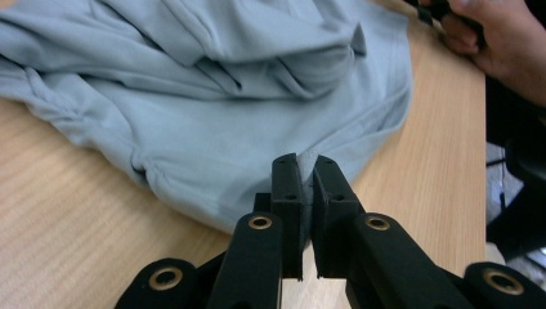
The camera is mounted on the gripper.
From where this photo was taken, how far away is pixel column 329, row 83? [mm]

192

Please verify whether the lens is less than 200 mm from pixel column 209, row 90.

Yes

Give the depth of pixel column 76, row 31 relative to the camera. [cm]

13.6

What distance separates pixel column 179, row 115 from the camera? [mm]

160

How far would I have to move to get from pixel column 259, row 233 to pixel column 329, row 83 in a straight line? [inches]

5.9

